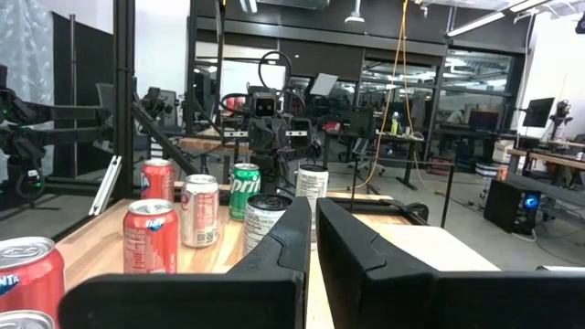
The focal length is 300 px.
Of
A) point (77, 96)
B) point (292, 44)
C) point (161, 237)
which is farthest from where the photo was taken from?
point (292, 44)

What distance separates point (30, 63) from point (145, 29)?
44.35 inches

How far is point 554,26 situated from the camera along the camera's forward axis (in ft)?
13.274

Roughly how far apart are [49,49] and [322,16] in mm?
3208

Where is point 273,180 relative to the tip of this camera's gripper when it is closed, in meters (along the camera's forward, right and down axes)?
(0.645, -0.058, 0.024)

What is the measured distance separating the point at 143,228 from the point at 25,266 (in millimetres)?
132

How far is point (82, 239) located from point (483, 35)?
17.492ft

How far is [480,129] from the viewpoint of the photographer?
14.291 ft

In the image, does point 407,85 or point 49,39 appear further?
point 407,85

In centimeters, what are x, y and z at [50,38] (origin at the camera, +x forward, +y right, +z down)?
(290.0, -239.9, -124.2)

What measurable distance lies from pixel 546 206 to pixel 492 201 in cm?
50.7

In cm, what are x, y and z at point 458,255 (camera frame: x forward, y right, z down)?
(51.6, 29.3, 16.1)

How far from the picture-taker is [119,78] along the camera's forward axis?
0.731 metres

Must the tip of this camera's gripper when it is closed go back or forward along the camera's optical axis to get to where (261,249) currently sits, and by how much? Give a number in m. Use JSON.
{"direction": "back", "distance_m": 0.044}

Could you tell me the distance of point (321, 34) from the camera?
4.118m

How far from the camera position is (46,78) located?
289.8 cm

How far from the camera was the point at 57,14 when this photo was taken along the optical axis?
2.939 metres

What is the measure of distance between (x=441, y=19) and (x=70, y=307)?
5.099 meters

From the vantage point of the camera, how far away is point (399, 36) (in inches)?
162.59

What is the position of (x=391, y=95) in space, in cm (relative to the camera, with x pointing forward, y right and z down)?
(422.3, 142.4, -98.0)

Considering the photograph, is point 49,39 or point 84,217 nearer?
point 84,217

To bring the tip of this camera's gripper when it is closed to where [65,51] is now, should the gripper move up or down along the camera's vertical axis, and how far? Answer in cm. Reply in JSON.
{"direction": "up", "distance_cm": 119.3}

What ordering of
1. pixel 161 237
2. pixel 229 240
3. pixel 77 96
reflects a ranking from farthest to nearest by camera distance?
pixel 77 96
pixel 229 240
pixel 161 237

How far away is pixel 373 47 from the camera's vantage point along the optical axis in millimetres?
4151

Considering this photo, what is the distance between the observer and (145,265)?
38.0 cm

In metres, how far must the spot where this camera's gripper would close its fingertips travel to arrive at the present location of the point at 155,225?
0.337
